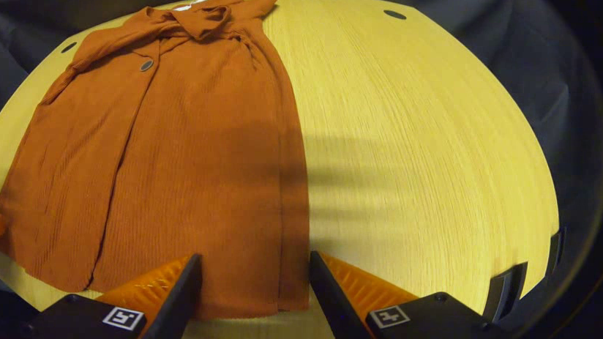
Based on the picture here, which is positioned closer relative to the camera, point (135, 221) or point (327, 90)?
point (135, 221)

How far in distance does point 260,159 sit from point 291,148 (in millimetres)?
28

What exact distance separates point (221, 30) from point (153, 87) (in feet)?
0.475

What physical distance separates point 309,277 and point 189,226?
0.091 metres

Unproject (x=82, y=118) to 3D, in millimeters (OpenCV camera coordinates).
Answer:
(-252, -69, 179)

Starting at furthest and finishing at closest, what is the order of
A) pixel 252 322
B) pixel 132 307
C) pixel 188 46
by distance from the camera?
pixel 188 46 > pixel 252 322 > pixel 132 307

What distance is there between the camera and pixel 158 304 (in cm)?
7.4

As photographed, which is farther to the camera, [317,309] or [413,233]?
[413,233]

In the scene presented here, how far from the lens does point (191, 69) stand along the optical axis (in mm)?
229

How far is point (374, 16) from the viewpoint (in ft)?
1.234

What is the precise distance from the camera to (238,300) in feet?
0.407

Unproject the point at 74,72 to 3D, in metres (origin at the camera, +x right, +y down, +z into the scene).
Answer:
(-0.353, -0.180, 0.209)

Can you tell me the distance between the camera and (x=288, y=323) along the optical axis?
0.402 ft

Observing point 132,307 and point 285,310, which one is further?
point 285,310

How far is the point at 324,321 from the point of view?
125mm

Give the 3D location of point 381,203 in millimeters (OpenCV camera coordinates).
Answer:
(62, 29, 173)

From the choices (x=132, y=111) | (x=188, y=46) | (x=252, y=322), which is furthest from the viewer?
(x=188, y=46)

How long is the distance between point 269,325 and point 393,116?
22.8cm

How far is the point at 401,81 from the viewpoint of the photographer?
0.255 m

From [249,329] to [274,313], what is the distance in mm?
21

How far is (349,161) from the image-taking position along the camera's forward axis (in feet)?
0.621

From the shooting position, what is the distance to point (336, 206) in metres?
0.169

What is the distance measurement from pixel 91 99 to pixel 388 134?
352 millimetres
